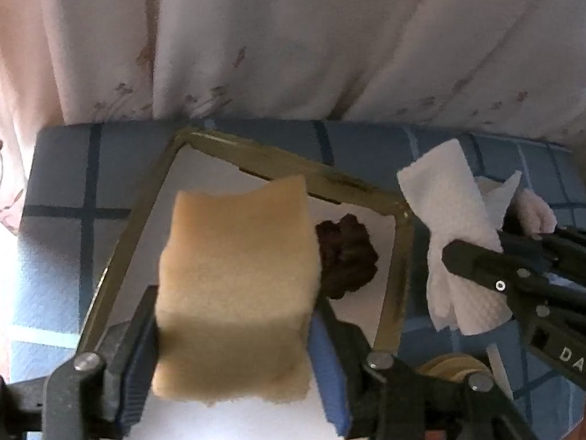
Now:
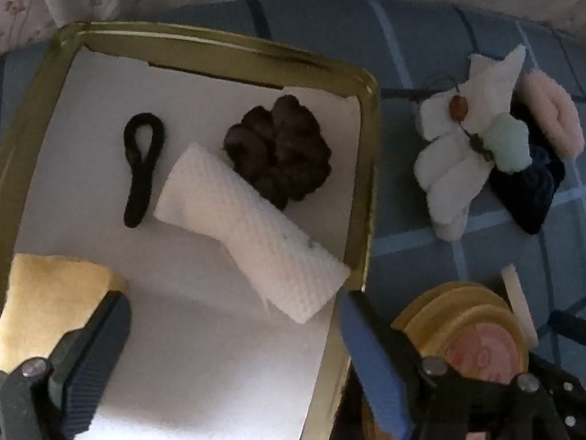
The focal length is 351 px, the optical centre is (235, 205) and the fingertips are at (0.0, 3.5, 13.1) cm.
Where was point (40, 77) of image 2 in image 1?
[159, 166]
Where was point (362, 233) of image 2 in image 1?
[393, 316]
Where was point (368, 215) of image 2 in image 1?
[399, 304]
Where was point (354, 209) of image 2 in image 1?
[386, 299]
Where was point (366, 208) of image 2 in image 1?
[397, 299]
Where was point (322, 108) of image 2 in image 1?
[370, 223]
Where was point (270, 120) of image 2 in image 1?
[338, 233]
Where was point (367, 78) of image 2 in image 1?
[406, 205]
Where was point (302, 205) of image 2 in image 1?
[352, 294]
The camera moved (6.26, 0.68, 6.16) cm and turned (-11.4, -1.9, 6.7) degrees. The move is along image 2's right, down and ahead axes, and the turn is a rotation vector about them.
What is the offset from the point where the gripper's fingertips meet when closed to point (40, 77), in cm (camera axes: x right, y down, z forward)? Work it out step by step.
Match in image 1: (159, 166)
Lens distortion: too large to triangulate
Estimated depth ≈ 17.5 cm
Right of the camera ≈ -11.6 cm
Down from the camera ≈ -7.6 cm
From the fingertips = (right, down, depth) − fingertips = (-11.6, -7.6, 17.5) − (0.0, 3.5, 13.1) = (-11.6, -11.1, 4.4) cm
Would the fingertips close on that exact spot? no
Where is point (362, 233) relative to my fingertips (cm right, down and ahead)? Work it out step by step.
Match in image 1: (393, 316)
Lens distortion: too large to triangulate
Estimated depth ≈ 16.6 cm
Right of the camera ≈ 6.3 cm
Down from the camera ≈ 1.4 cm
From the fingertips = (right, down, depth) − fingertips = (6.3, 1.4, 16.6) − (0.0, 3.5, 13.1) = (6.3, -2.1, 3.5) cm
Would the fingertips close on that exact spot? no
